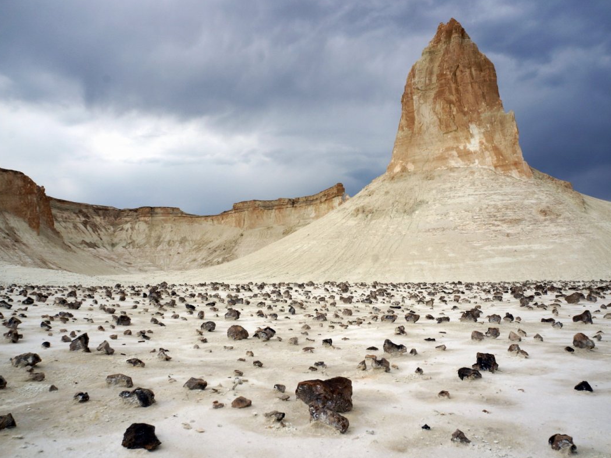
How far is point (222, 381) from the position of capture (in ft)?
11.9

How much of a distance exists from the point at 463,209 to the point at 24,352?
36.6 meters

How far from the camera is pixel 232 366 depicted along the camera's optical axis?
4.17 meters

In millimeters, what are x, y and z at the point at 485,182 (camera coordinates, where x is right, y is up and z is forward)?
(18513, 4778, 39135)

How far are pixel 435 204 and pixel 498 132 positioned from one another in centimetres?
1244

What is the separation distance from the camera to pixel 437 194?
39530 millimetres

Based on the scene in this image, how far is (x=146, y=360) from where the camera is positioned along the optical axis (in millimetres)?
4363

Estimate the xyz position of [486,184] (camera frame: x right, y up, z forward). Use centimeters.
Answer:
(1841, 450, 3879)

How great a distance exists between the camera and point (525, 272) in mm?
27327

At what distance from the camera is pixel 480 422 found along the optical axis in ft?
8.72

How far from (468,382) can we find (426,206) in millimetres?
36662

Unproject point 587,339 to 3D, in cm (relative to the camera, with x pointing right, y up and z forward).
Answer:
(335, -131, 448)

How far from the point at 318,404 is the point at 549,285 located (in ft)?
62.1

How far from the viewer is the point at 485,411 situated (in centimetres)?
284

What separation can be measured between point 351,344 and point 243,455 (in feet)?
10.3

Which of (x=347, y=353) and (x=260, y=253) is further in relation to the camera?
(x=260, y=253)

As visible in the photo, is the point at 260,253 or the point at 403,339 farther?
the point at 260,253

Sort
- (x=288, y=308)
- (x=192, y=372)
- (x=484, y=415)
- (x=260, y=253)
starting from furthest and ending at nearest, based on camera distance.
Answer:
(x=260, y=253)
(x=288, y=308)
(x=192, y=372)
(x=484, y=415)

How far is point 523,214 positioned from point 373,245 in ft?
45.5

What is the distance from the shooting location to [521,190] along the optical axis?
123 feet

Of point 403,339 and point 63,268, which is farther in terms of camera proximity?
point 63,268

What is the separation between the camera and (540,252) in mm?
30075

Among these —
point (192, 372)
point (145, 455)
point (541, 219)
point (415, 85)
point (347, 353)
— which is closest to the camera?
point (145, 455)
